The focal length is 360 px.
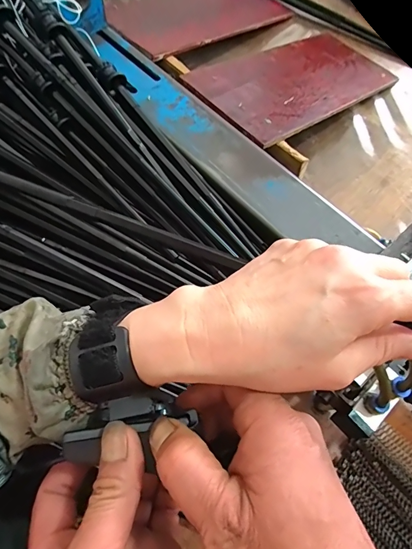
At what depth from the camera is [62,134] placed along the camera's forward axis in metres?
0.411

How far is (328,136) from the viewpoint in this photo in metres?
0.571

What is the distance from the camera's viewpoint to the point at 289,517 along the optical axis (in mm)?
142

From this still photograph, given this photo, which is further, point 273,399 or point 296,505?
point 273,399

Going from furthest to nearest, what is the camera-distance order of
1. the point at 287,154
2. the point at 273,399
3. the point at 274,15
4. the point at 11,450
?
the point at 274,15
the point at 287,154
the point at 11,450
the point at 273,399

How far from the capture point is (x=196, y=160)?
0.427 m

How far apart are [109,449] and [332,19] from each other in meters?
0.838

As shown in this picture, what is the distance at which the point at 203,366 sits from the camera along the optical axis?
0.170 m

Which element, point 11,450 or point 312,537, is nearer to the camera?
point 312,537

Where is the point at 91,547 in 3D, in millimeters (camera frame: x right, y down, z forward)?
(-47, 112, 147)

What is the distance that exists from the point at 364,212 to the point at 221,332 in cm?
43.0

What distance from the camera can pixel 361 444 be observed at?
361 millimetres

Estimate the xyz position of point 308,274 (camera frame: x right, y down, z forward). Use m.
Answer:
(0.049, 0.000, 0.172)

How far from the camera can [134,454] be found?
0.591 ft

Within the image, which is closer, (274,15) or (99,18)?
(99,18)

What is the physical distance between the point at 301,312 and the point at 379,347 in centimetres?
5.7

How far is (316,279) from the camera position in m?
0.169

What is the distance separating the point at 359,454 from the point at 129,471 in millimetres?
274

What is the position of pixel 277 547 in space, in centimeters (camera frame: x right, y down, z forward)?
(2.8, 10.6, 13.9)

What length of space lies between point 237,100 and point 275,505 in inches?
18.97

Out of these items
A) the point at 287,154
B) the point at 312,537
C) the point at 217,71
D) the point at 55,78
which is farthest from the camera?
the point at 217,71

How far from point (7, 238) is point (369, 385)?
1.176ft

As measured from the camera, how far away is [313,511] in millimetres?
144
